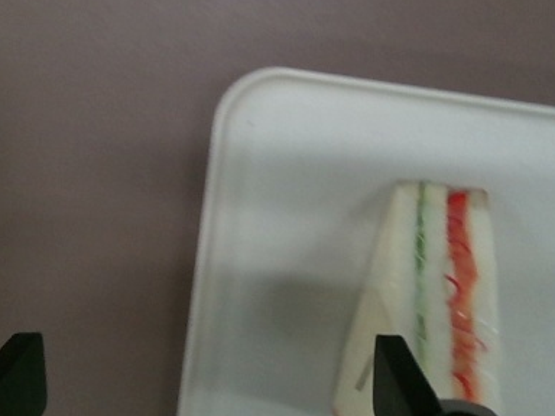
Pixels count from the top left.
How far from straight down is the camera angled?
approx. 14°

